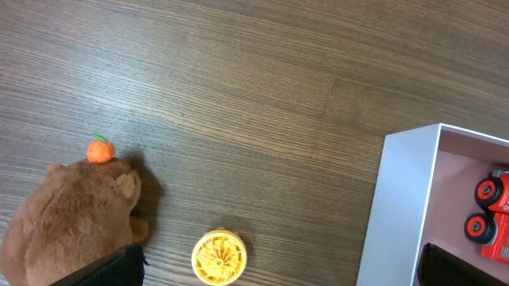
For the yellow disc, the width is 5.2 centimetres.
Taking depth into account, the brown plush seen at (67,222) and the yellow disc seen at (219,257) are 12.4 centimetres apart.
For the yellow disc versus the brown plush, closer to the camera is the brown plush.
